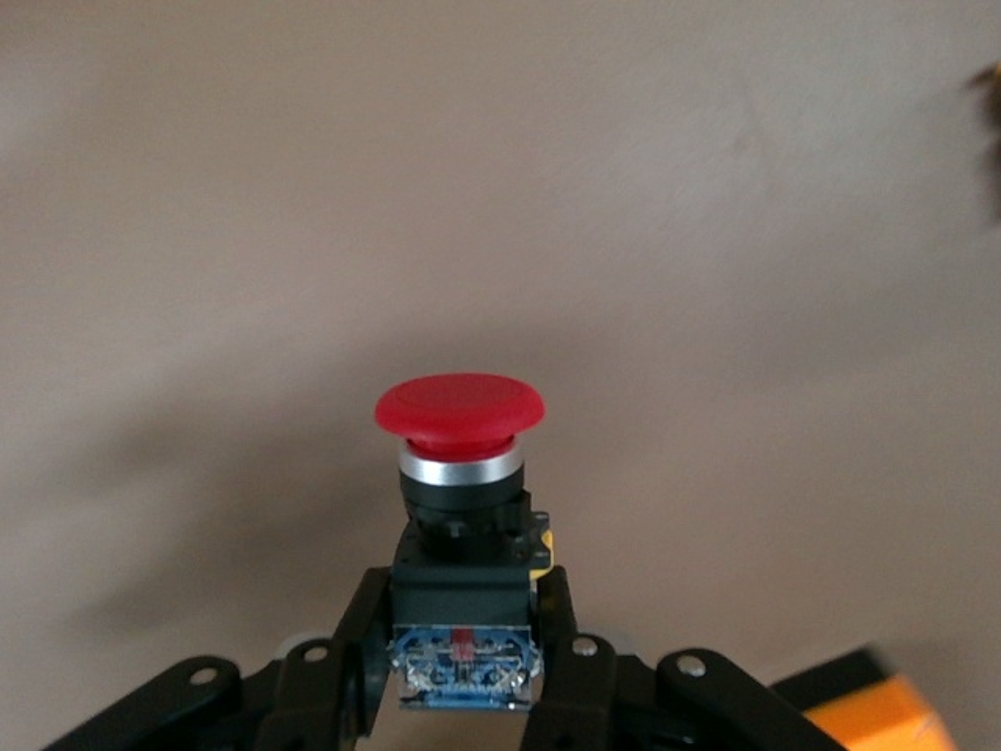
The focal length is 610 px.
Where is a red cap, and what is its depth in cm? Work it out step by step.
Pixel: (454, 415)
Endpoints: (376, 418), (541, 418)
Size in pixels = 541 - 376 = 165 px
Actual size ≈ 4.0 cm
Depth = focal length · actual size / size in pixels = 610 · 4.0 / 165 = 14.8 cm
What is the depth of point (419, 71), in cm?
34.4
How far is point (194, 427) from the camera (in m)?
0.40
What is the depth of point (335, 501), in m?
0.40
